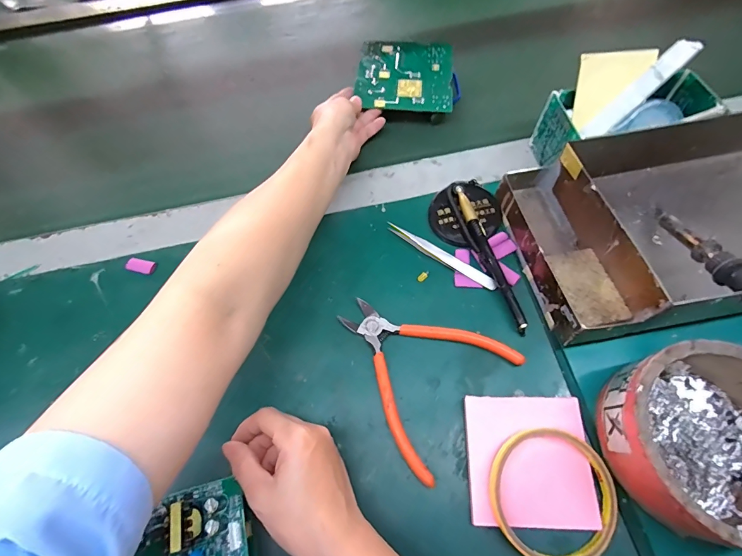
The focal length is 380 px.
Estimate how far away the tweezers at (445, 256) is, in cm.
35.8
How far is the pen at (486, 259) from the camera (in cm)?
34.7
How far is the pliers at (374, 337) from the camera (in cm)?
31.5
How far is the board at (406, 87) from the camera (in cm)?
46.1
